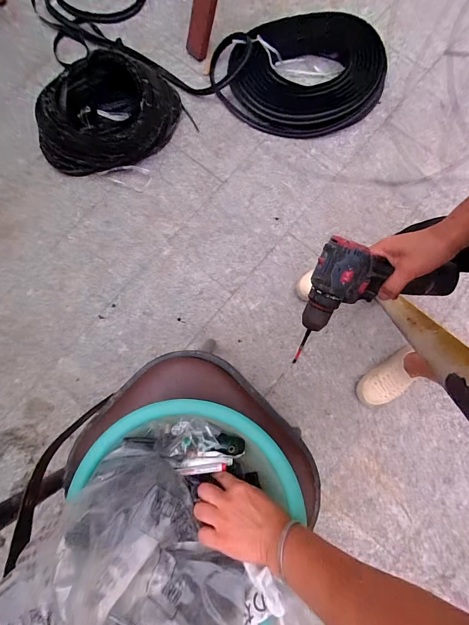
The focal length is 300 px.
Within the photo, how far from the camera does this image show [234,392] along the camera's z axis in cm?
54.5

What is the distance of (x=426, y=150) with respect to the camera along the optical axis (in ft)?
3.732

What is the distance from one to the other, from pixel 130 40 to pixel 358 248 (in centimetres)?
154.3

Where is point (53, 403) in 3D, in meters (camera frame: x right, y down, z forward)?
(-0.580, 0.291, 0.969)

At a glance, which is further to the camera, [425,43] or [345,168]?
[425,43]

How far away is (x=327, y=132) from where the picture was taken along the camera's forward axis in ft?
3.644

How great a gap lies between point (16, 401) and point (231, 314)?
29.52 inches

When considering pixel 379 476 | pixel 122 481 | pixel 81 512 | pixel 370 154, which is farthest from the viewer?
pixel 370 154

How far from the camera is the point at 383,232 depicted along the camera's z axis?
1064 mm

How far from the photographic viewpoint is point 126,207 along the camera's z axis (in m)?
1.093

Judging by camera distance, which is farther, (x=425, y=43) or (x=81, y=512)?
(x=425, y=43)

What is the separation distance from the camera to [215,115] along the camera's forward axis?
114.4cm

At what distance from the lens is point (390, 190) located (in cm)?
108.6

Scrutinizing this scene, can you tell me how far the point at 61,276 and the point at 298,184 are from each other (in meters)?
0.903

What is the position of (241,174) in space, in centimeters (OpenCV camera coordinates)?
(2.5, -50.6, 110.4)

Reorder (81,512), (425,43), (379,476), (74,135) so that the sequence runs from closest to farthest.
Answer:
(81,512)
(379,476)
(74,135)
(425,43)

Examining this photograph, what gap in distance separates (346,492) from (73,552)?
830mm

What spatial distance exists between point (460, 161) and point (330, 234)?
1.901 ft

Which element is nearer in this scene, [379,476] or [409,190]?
[379,476]

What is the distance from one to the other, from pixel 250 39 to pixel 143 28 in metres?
0.481

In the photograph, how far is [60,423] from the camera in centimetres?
95.7

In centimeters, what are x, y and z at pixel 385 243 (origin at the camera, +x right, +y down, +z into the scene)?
(21.3, -9.7, 42.6)

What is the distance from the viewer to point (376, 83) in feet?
3.773
